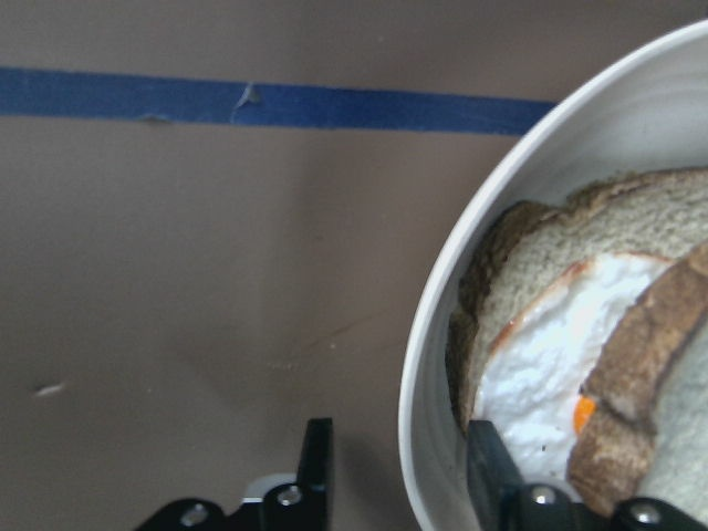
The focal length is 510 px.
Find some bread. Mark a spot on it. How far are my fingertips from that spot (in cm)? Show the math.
Where the fingertips would meet: at (396, 451), depth ~ 16.0 cm
Bread: at (653, 212), depth ~ 14.7 cm
Ahead = object depth - fingertip depth = 14.7 - 16.0 = -1.3 cm
Right of the fingertips ~ 7.3 cm
Down from the fingertips ~ -7.3 cm
Distance = sqrt(ahead**2 + right**2 + down**2) = sqrt((-1.3)**2 + 7.3**2 + (-7.3)**2) = 10.4 cm
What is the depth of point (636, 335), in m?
0.13
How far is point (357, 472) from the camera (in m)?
0.17
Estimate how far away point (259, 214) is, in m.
0.13
